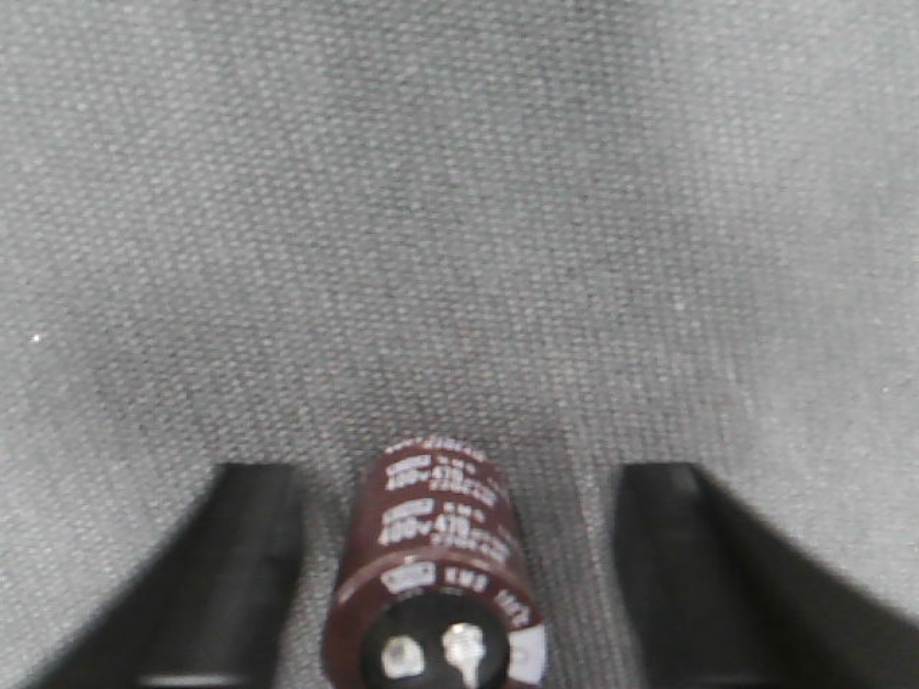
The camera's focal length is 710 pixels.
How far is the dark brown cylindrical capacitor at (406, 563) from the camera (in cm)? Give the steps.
Physical size: about 2.5 cm
Edge pixels: (341, 563), (524, 563)
Size in pixels = 524 - 341 = 183 px
Depth = focal length * physical size / size in pixels = 710 * 2.5 / 183 = 9.7 cm
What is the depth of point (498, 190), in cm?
12.6
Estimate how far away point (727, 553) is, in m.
0.088
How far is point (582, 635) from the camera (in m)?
0.146
